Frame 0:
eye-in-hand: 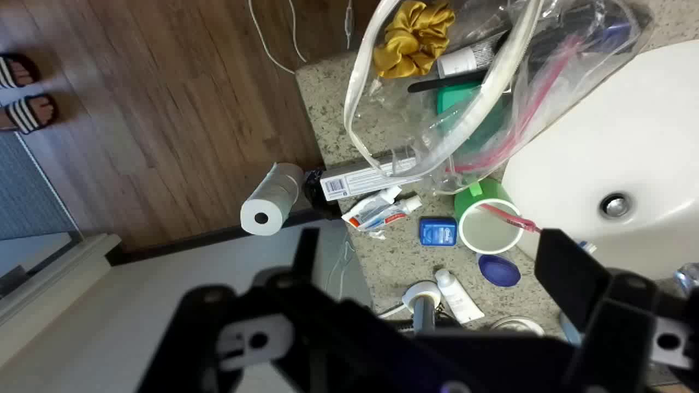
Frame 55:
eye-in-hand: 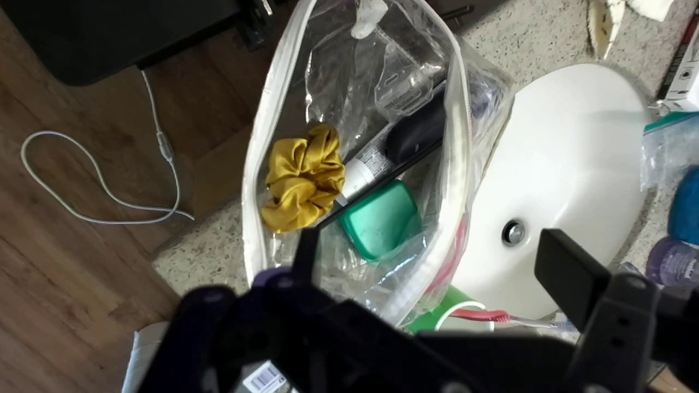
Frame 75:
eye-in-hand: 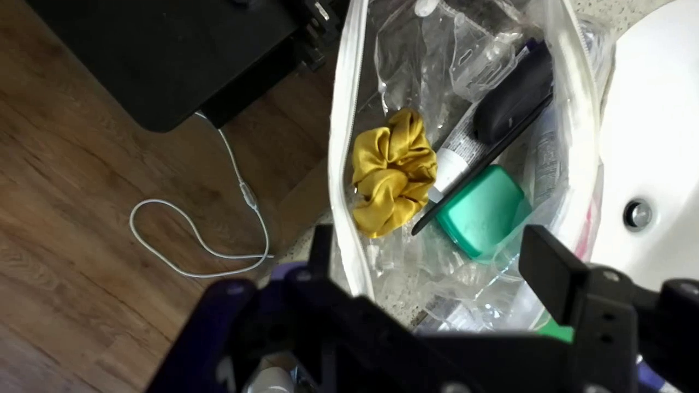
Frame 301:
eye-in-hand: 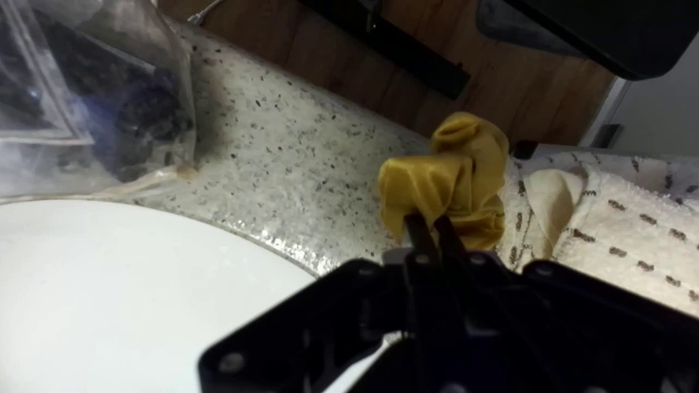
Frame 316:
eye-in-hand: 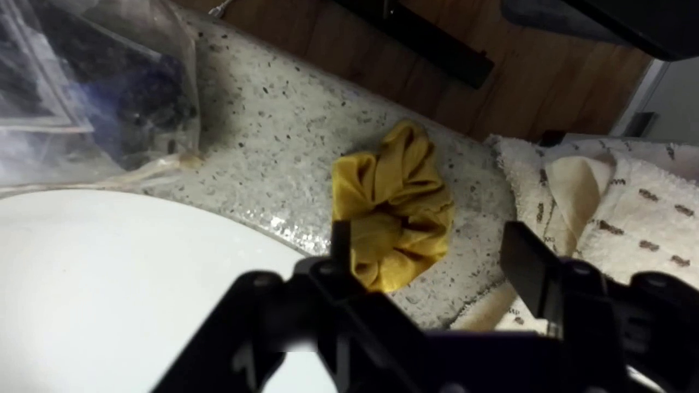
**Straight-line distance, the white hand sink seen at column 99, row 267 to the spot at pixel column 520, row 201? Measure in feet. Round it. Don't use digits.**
One foot.

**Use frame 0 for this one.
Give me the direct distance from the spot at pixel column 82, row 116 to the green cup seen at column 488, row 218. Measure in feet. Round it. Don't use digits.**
Five feet.

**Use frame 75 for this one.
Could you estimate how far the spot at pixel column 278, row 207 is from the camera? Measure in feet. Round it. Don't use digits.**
Four feet.

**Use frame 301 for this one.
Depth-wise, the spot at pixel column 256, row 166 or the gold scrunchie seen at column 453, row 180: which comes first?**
The gold scrunchie seen at column 453, row 180.

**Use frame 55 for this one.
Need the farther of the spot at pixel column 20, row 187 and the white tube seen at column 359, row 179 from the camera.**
The spot at pixel column 20, row 187.

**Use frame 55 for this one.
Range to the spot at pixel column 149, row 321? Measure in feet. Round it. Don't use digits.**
Four feet.

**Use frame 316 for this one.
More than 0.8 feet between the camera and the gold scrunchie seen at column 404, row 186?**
No.

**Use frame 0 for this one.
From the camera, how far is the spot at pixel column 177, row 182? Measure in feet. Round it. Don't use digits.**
Five feet.

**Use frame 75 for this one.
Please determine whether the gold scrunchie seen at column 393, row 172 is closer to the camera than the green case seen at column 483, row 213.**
Yes.

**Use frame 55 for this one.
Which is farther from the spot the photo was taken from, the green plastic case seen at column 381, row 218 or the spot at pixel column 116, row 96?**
The spot at pixel column 116, row 96.

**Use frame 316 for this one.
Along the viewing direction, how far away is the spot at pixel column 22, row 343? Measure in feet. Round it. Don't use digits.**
One foot.

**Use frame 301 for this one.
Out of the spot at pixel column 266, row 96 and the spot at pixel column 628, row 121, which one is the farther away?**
The spot at pixel column 628, row 121.

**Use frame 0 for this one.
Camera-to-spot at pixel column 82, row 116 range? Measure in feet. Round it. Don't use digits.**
Five feet.

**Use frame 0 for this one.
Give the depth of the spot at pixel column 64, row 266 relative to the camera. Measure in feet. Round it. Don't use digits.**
Five feet.

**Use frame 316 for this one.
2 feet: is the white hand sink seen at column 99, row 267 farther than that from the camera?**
No.

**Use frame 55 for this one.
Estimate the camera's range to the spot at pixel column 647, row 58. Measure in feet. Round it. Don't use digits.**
Two feet.

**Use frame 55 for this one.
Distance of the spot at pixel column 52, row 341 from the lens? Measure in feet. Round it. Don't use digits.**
Four feet.

